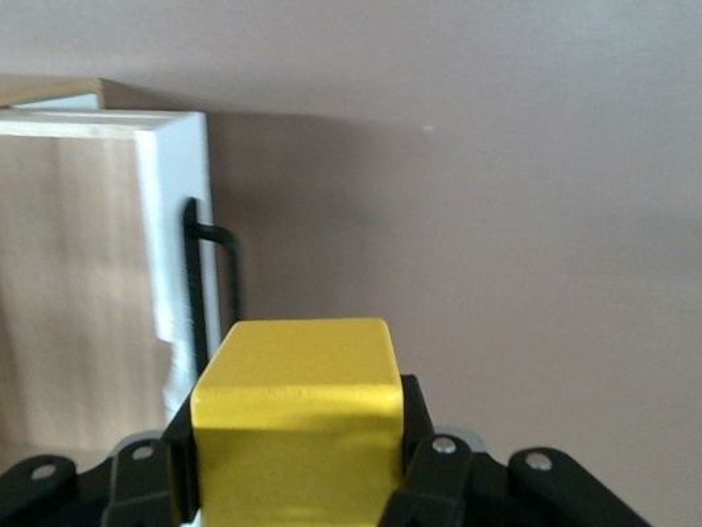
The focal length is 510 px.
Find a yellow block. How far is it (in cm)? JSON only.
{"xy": [298, 398], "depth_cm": 12.0}
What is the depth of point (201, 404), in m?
0.12
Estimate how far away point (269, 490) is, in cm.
12.4
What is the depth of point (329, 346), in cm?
14.4
